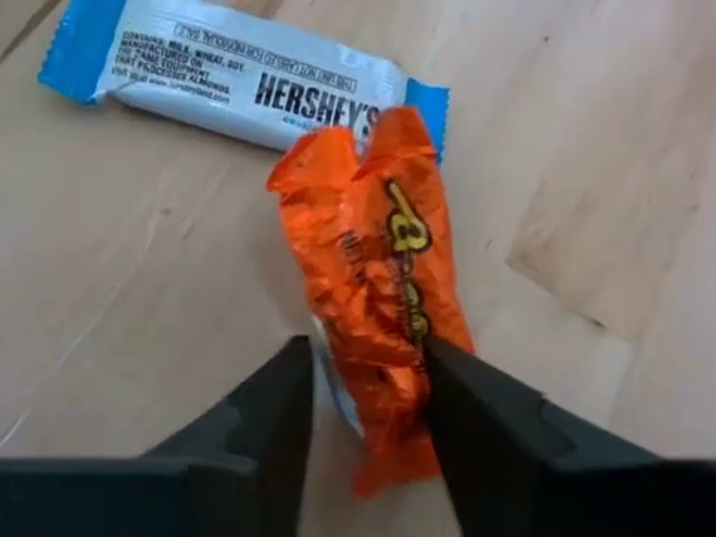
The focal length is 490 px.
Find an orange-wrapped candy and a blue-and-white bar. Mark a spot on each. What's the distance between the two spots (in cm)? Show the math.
Orange-wrapped candy: at (381, 284), depth ≈ 9.4 cm
Blue-and-white bar: at (233, 90), depth ≈ 11.3 cm
Offset in the image plane ≈ 5.6 cm
Depth offset = 11.3 − 9.4 = 1.9 cm
Total distance = √(offset in the image plane² + depth offset²) = √(5.6² + 1.9²) = 5.9 cm
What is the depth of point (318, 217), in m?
0.094
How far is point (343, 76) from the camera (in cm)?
12.0
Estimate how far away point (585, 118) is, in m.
0.145
